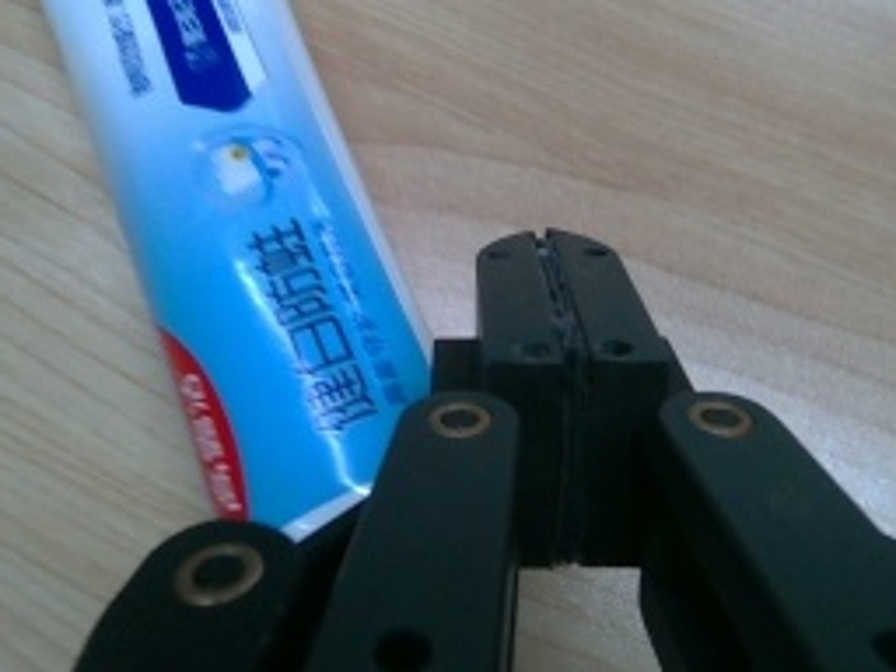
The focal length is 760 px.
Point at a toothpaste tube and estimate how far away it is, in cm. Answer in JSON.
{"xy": [281, 309], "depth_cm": 10.4}
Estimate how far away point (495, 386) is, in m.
0.079
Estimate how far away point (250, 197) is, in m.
0.112
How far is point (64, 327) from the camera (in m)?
0.140
